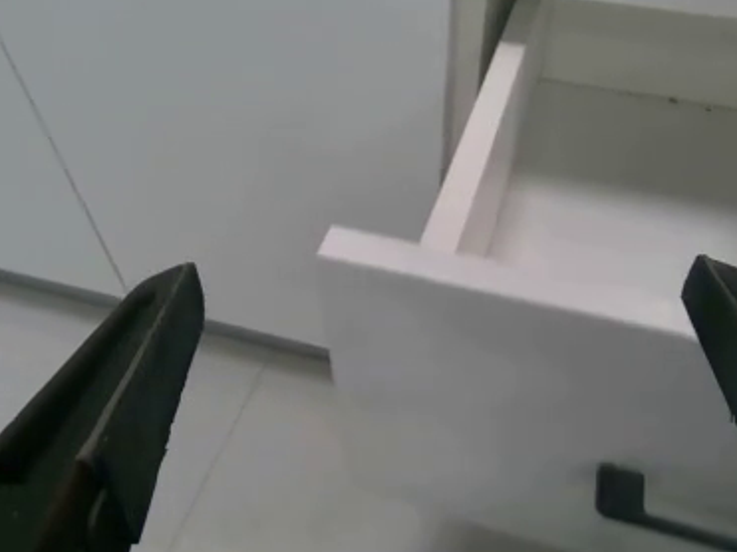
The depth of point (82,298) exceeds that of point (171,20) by 45.2 cm.
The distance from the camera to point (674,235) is 49.7 cm.
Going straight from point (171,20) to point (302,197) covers 17.4 cm.
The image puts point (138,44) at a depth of 52.2 cm.
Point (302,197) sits 58.8 cm from the camera.
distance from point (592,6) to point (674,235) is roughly 22.7 cm
